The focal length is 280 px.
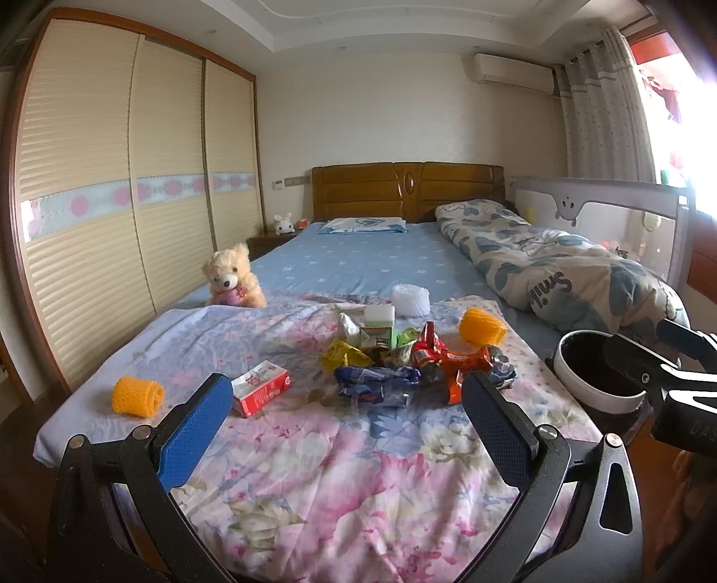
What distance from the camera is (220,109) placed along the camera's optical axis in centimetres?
180.3

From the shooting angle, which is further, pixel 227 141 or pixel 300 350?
pixel 227 141

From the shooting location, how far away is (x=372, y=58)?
6.312ft

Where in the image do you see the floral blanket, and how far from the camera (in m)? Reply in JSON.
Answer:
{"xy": [313, 470], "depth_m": 0.239}

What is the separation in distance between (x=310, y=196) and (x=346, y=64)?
1.431 meters

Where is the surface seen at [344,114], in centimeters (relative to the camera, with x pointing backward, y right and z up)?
(-219.9, -0.5, 168.3)

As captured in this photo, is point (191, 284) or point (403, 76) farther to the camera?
point (403, 76)

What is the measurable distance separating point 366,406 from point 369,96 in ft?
8.714

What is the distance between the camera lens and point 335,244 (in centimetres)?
169.7

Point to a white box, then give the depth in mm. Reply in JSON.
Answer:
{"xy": [379, 315], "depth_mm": 434}

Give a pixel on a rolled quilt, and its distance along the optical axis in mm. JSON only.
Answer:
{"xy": [559, 265], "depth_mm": 553}

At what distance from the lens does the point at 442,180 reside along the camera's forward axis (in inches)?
85.58

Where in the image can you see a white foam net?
[410, 302]

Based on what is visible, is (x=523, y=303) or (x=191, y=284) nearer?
(x=523, y=303)

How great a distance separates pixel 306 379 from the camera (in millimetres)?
393

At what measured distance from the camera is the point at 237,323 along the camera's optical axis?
0.582 meters

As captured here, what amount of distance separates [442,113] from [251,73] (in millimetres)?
1960

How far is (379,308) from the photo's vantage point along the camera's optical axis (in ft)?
1.446

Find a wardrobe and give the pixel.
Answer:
(112, 202)

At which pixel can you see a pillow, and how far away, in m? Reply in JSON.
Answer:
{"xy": [363, 225], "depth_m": 2.151}

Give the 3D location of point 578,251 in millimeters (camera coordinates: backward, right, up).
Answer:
(-722, 835, 154)

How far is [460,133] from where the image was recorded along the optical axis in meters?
2.025

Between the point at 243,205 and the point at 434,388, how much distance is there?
2.476 meters
